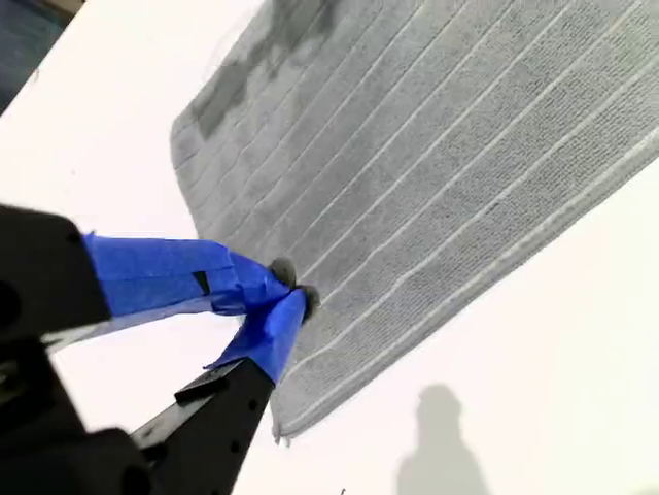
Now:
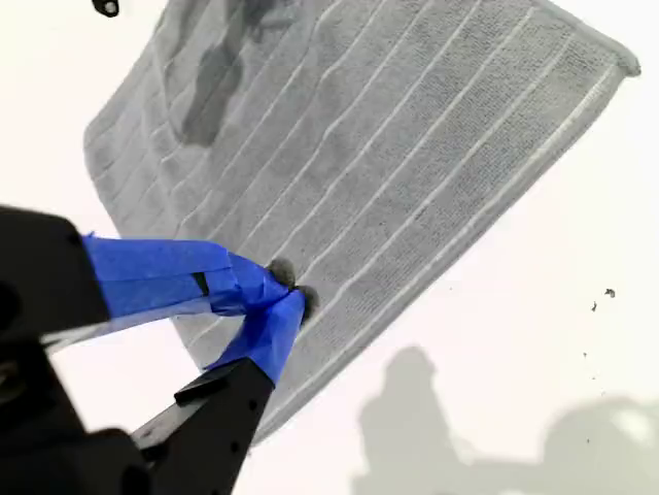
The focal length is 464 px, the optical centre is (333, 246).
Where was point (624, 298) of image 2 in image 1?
out of view
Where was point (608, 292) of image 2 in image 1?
out of view
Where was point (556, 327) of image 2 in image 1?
[642, 314]
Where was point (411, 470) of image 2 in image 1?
[472, 470]
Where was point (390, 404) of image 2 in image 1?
[452, 397]
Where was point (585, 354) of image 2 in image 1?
out of view
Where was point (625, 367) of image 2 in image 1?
out of view
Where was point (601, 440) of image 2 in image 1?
out of view
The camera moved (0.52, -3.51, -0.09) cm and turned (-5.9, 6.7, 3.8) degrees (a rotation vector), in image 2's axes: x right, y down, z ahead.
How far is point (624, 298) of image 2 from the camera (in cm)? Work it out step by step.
Match in image 1: out of view, so can't triangulate
Depth by eye ~ 18.8 cm
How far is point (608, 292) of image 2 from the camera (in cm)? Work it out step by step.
Match in image 1: out of view, so can't triangulate
Depth by eye ~ 19.2 cm
